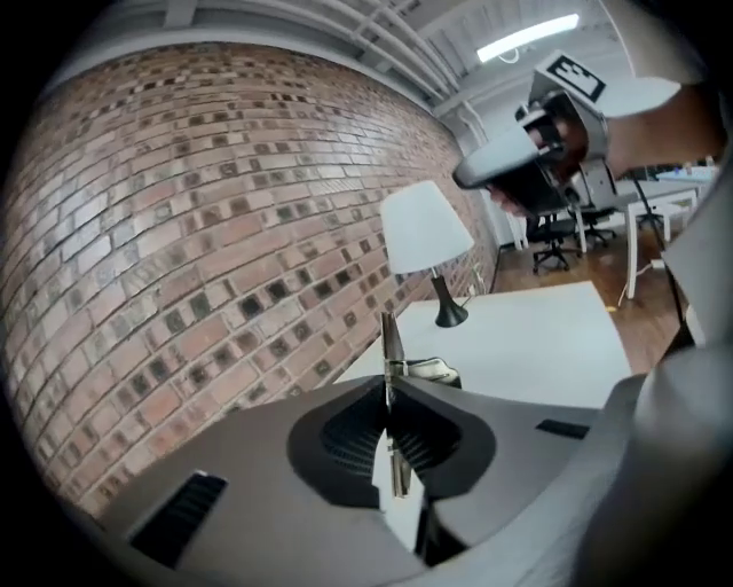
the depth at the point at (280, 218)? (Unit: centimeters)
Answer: 40.6 cm
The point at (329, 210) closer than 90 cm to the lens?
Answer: yep
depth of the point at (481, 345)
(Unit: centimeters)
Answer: 30.8 cm
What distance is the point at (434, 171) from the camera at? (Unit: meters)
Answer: 1.143 m
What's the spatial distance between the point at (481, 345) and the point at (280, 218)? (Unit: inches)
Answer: 22.2 in
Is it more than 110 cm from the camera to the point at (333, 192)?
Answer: nope
